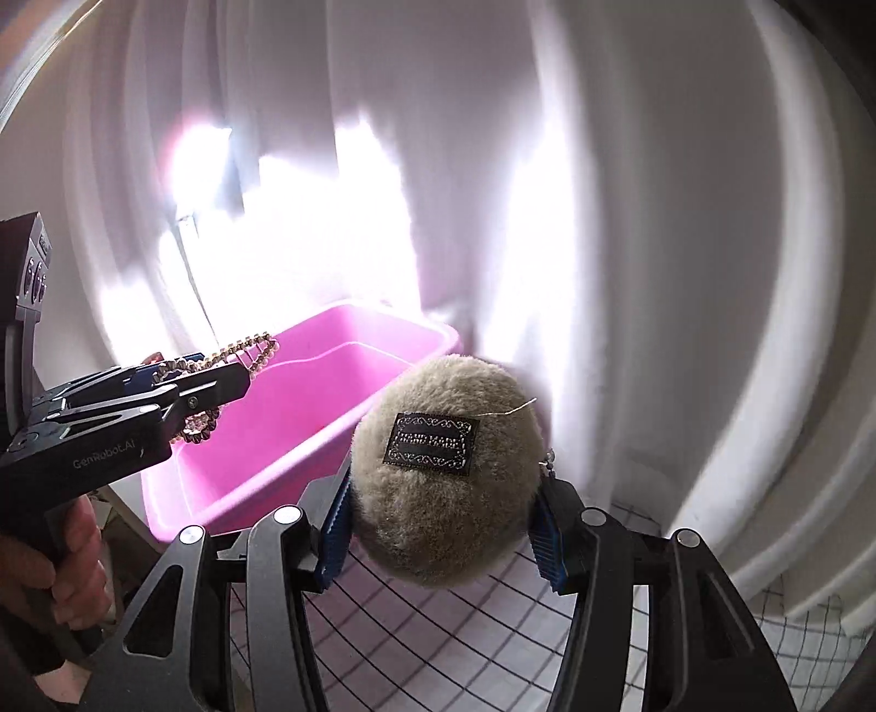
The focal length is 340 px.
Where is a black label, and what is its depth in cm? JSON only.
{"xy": [431, 442], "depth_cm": 9.0}
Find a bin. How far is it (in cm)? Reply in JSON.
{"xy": [329, 406], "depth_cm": 51.2}
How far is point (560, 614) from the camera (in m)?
0.25
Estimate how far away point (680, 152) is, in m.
0.15
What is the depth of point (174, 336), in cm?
54.2
